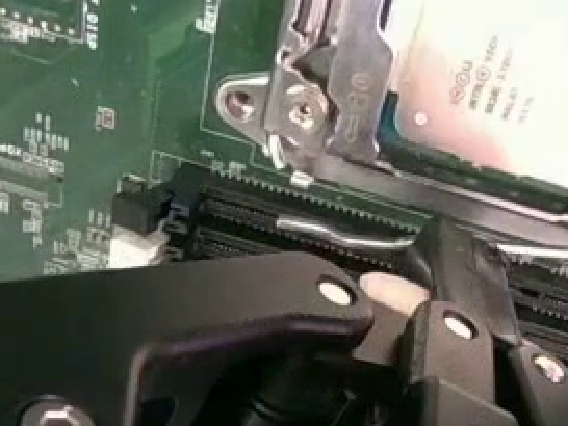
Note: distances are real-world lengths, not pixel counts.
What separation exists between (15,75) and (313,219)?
6.3 cm

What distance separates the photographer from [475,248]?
15.0cm

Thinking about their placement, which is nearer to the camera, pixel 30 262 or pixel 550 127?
pixel 550 127

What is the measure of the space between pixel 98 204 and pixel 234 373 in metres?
0.088

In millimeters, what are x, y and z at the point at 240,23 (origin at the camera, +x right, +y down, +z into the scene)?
(-7, -33, 154)

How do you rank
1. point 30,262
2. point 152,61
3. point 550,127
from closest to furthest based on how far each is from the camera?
point 550,127, point 152,61, point 30,262

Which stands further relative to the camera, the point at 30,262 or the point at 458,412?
the point at 30,262

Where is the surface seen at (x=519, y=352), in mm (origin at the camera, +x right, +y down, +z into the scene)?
(36, 21, 121)

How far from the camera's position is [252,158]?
6.59 inches

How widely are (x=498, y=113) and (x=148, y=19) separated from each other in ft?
0.214

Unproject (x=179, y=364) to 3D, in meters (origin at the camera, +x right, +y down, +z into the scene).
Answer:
(-0.011, 0.016, 0.089)

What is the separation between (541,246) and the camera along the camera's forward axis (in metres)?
0.161

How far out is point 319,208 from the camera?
0.550 feet

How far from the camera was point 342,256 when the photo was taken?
6.63 inches

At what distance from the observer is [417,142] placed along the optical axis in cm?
14.8

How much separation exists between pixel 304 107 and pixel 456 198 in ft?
0.111

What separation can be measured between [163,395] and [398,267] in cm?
8.3

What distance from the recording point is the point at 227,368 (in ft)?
0.323

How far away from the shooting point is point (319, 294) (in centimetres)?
10.8

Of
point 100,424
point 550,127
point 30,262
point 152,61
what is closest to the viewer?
point 100,424

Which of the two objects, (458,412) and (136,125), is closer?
(458,412)

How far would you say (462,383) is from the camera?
0.336ft

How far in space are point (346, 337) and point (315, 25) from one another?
62mm
